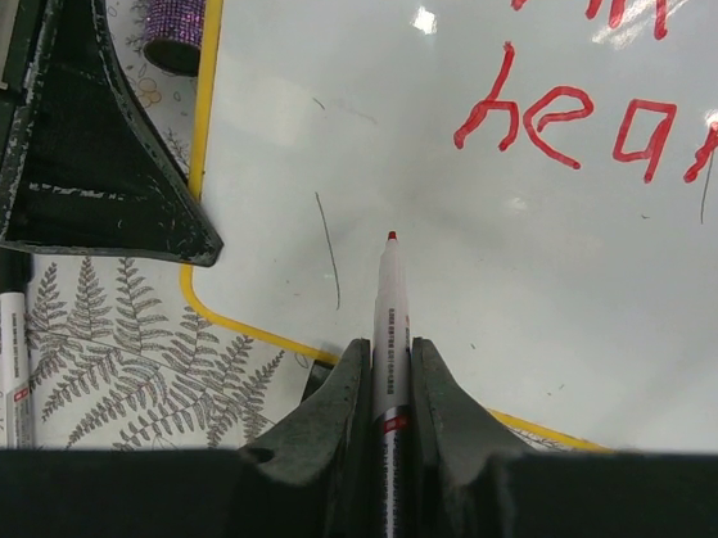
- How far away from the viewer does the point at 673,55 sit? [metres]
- 0.165m
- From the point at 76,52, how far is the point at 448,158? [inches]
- 4.8in
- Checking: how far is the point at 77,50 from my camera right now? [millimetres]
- 174mm
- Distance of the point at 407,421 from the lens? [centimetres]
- 10.5cm
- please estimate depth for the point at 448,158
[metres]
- 0.198m
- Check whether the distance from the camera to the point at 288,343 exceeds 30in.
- No
